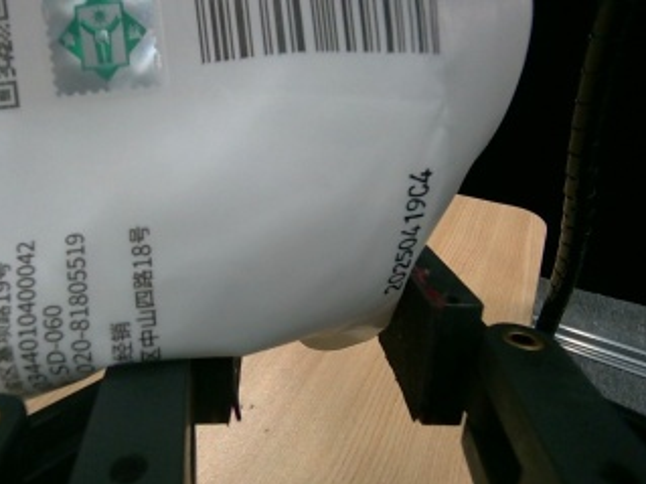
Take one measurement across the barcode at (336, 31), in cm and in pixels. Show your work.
Actual span: about 3.3 cm
Edges: (199, 31), (438, 31)
Span in pixels = 438 - 199 = 239 px
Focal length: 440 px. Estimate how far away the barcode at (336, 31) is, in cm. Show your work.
Depth = focal length * actual span / span in pixels = 440 * 3.3 / 239 = 6.1 cm
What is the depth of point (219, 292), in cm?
6.4
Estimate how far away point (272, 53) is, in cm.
5.9
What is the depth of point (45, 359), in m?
0.063
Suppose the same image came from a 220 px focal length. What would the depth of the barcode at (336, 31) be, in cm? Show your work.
Depth = focal length * actual span / span in pixels = 220 * 3.3 / 239 = 3.0 cm
